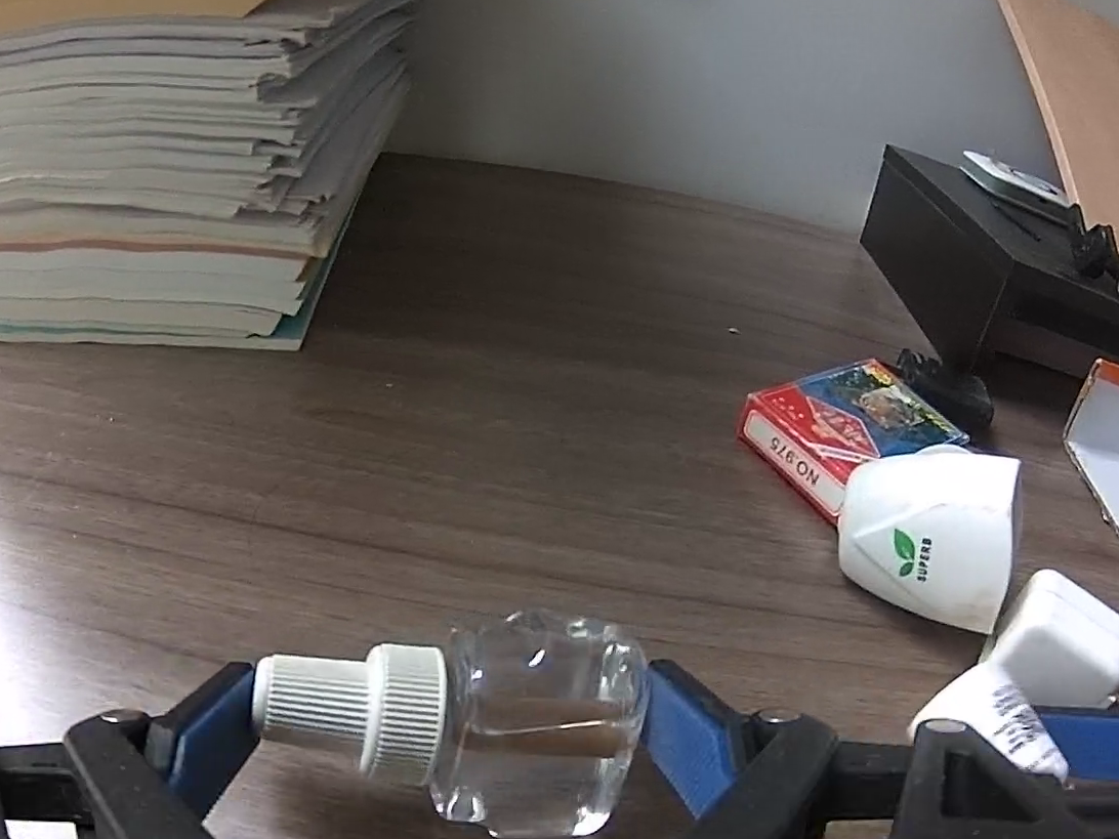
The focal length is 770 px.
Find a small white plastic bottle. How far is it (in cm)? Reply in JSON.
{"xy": [520, 729], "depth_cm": 13.0}
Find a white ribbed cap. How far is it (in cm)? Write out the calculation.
Position in the image: (383, 706)
Opposite edges: (253, 705), (444, 717)
Apparent size = √((444 − 253)² + (717 − 705)²) = 191 px
True size ≈ 3.4 cm
Distance from the camera = focal length × true size / apparent size = 770 × 3.4 / 191 = 13.7 cm
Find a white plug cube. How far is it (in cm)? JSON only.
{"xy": [1061, 645], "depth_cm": 15.8}
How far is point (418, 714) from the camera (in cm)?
13.1
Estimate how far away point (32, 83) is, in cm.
21.5
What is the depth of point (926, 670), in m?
0.198
